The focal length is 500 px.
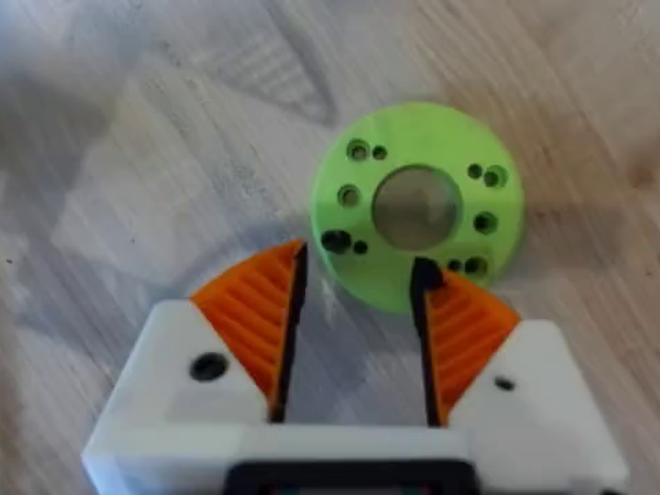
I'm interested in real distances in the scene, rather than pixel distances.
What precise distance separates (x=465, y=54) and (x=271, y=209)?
11.0 centimetres

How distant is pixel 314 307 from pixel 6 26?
18.8cm

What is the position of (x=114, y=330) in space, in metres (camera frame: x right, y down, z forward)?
(-0.099, 0.038, 0.237)

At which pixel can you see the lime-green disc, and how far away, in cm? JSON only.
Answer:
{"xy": [417, 202], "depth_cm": 22.2}

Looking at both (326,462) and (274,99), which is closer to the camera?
(326,462)

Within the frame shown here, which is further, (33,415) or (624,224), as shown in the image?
(33,415)

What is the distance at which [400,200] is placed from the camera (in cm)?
22.2

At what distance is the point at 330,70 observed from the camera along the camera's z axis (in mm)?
223

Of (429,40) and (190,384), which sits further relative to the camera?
(429,40)

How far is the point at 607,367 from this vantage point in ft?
0.73

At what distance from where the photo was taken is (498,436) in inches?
4.81

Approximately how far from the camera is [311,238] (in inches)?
8.98

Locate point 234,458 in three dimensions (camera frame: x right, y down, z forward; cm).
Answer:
(-2.0, 4.5, 10.9)

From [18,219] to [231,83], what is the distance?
11.7 cm

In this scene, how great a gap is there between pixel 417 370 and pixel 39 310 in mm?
177

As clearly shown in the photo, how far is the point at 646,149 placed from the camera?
215mm

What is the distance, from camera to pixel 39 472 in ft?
0.80

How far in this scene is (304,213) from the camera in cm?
22.7
